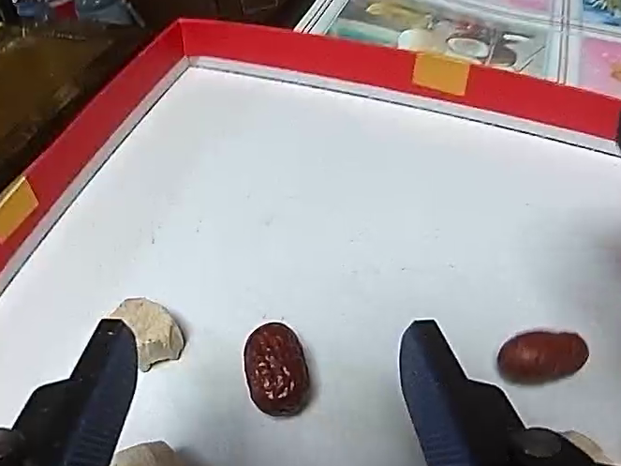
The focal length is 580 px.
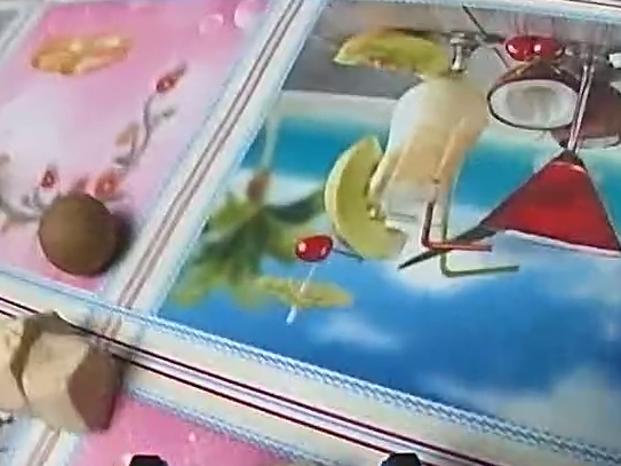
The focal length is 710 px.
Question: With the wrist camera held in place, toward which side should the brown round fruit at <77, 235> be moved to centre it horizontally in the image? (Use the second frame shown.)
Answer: right

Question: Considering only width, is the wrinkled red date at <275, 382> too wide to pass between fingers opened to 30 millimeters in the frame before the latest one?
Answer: no

